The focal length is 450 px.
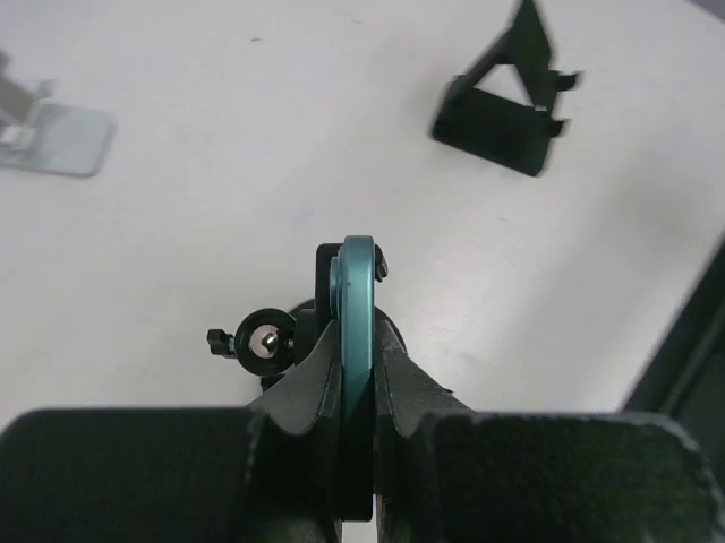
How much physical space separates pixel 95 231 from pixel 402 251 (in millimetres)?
257

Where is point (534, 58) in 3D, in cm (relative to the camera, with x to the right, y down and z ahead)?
(12.7, -16.5, 33.0)

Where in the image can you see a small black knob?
[216,342]

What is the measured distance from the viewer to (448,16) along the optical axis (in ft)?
1.472

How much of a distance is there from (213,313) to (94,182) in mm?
161

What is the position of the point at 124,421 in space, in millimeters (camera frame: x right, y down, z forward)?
(-19, 11, 34)

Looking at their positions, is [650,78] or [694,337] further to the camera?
[650,78]

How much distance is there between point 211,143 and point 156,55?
113 millimetres

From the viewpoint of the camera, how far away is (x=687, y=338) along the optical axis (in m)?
0.364

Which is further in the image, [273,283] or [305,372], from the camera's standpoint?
[273,283]

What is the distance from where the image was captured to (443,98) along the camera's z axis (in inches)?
16.41

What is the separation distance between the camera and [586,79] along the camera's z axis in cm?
43.3

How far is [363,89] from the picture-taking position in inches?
16.47

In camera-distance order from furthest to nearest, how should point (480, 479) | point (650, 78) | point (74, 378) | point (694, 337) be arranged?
1. point (650, 78)
2. point (694, 337)
3. point (74, 378)
4. point (480, 479)

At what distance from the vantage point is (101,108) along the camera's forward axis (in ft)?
1.301

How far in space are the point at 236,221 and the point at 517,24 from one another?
264mm

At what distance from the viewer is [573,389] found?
1.139ft

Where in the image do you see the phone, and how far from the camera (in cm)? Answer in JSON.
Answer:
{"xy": [359, 283], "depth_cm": 10.7}

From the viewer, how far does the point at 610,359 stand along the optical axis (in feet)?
1.166
